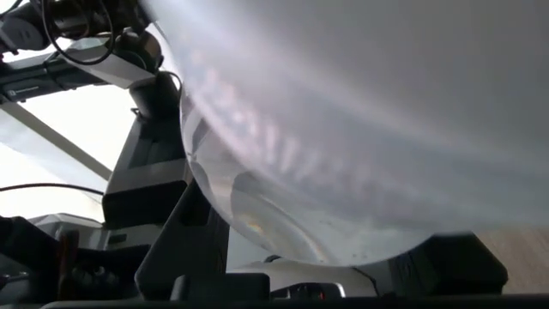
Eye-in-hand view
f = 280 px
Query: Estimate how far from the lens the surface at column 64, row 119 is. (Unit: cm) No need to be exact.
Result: Around 175 centimeters
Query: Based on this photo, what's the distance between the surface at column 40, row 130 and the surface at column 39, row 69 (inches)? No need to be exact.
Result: Around 60 inches
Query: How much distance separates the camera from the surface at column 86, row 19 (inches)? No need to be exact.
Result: Around 18 inches
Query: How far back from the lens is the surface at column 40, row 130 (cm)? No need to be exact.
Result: Around 165 centimeters
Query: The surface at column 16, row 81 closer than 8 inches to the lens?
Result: No
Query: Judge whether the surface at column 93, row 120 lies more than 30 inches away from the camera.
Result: Yes
